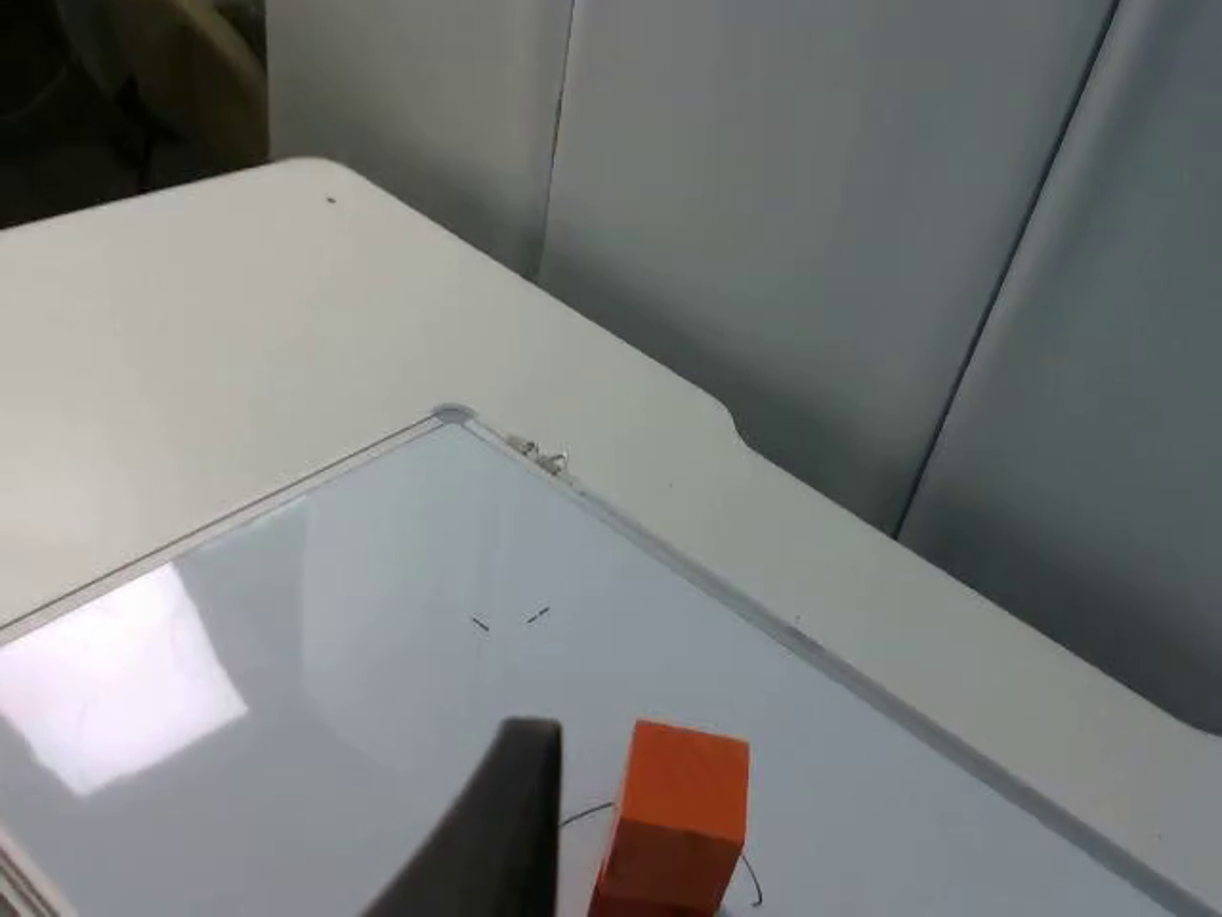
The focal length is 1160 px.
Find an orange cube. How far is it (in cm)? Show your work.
Location: (673, 820)
Edges: (618, 816), (744, 847)
Apparent size = √((744 − 618)² + (847 − 816)²) = 130 px
Actual size ≈ 4.9 cm
Depth = focal length × actual size / apparent size = 1160 × 4.9 / 130 = 43.7 cm
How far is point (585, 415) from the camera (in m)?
0.834
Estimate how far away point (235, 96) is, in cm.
182.9
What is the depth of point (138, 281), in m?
0.864
